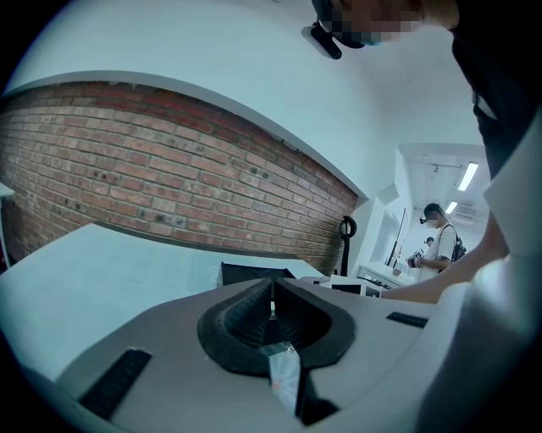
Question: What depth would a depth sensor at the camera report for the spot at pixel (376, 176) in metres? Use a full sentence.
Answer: From the lens, the spot at pixel (376, 176) is about 1.031 m away.

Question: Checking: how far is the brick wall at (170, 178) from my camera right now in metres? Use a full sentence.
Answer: The brick wall at (170, 178) lies at roughly 0.464 m from the camera.

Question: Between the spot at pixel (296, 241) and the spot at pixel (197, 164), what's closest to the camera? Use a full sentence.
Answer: Measured from the camera, the closer of the spot at pixel (296, 241) and the spot at pixel (197, 164) is the spot at pixel (197, 164).

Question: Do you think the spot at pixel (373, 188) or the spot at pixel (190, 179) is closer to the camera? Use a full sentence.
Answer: Looking at the spot at pixel (373, 188) and the spot at pixel (190, 179), the camera sits closer to the spot at pixel (190, 179).

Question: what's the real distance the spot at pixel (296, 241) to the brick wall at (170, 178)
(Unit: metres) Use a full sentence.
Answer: Going straight from the spot at pixel (296, 241) to the brick wall at (170, 178) covers 0.826 m.

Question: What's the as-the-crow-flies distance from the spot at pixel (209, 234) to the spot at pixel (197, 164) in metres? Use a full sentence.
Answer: A string stretched from the spot at pixel (209, 234) to the spot at pixel (197, 164) would measure 0.339 m.

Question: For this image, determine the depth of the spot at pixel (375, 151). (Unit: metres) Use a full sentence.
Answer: The estimated depth of the spot at pixel (375, 151) from the camera is 1.014 m.

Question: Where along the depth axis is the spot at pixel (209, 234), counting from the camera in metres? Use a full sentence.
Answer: Seen from the camera, the spot at pixel (209, 234) lies at a depth of 0.595 m.

